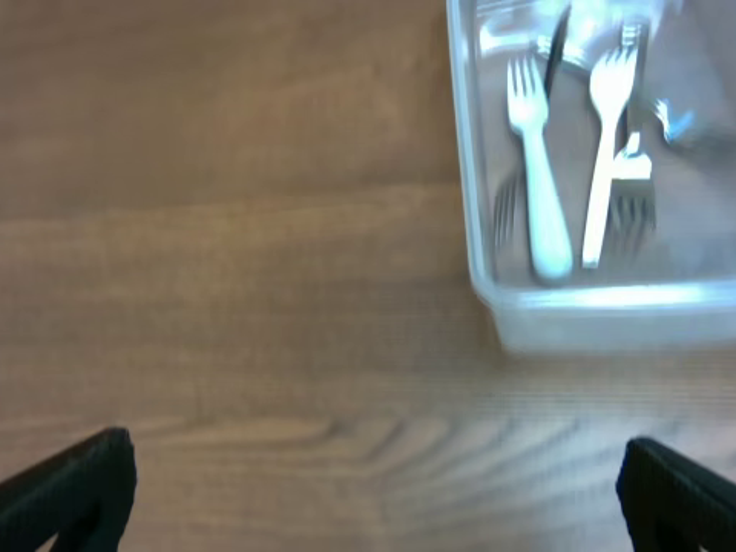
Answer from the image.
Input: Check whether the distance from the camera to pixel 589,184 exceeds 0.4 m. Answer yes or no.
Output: No
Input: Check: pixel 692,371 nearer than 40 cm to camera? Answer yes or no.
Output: Yes
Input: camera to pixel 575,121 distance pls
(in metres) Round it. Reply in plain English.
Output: The distance between the lens and pixel 575,121 is 0.33 m.
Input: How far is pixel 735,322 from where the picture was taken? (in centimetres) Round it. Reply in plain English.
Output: The depth of pixel 735,322 is 22 cm.
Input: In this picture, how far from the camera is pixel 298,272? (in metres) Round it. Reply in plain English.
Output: Pixel 298,272 is at a depth of 0.34 m.
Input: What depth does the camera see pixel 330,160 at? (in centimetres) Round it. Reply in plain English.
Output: Pixel 330,160 lies at roughly 37 cm from the camera.
